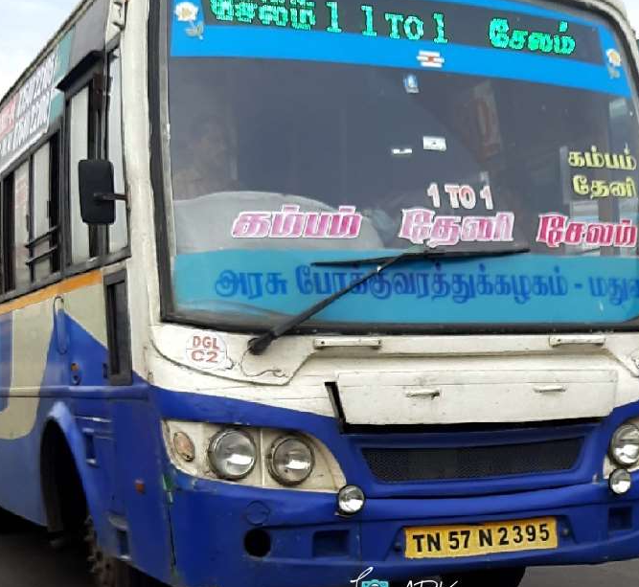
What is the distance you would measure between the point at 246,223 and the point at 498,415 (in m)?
1.22

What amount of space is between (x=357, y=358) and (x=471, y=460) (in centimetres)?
59

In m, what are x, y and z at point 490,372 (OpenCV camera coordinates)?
(0.66, 0.30, 5.40)

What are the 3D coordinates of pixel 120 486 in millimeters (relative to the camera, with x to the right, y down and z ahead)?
(-818, 794, 5867)

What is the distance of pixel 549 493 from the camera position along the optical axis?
5429mm

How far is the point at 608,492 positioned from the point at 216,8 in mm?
2513

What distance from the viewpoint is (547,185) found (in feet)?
19.2

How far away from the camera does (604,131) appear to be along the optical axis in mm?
6090

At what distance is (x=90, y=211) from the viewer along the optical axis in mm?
5537

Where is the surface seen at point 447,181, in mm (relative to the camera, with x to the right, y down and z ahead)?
(523, -457, 5665)

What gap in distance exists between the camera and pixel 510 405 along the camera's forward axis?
5.39m

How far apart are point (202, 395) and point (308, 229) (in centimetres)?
77

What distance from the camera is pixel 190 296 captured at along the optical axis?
5312 millimetres

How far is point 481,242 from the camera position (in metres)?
5.64

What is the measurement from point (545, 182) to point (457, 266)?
62 centimetres

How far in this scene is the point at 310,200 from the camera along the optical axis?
548 cm

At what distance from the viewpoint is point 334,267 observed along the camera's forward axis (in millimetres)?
5380

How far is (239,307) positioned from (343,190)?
26.0 inches
